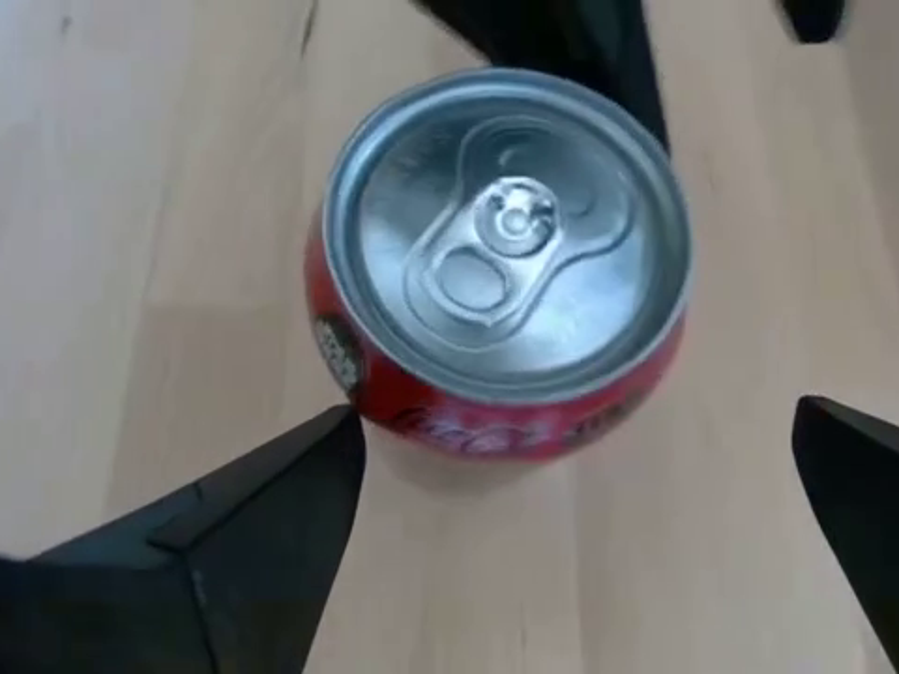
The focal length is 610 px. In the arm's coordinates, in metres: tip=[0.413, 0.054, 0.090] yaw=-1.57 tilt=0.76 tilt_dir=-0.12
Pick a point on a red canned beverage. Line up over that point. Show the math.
Red canned beverage: pixel (497, 264)
Where the gripper would land: (523, 504)
Offset right in the image ≈ -0.017 m
Offset up in the image ≈ 0.026 m
Image right, in the arm's axes = (cos(yaw), sin(yaw)) = (cos(-1.57), sin(-1.57)) = (0.001, -1.000)
Image up, in the arm's axes = (-sin(yaw), cos(yaw)) = (1.000, 0.001)
Move = offset right × image right + offset up × image up = -0.017 × (0.001, -1.000) + 0.026 × (1.000, 0.001) = (0.026, 0.017) m
New position = tip + move = (0.413, 0.054) + (0.026, 0.017) = (0.439, 0.071) m
Length of the move = √(0.026² + 0.017²) = 0.031 m
Lined up before the move (within 0.02 m)? 0.031 ≥ 0.02, so no
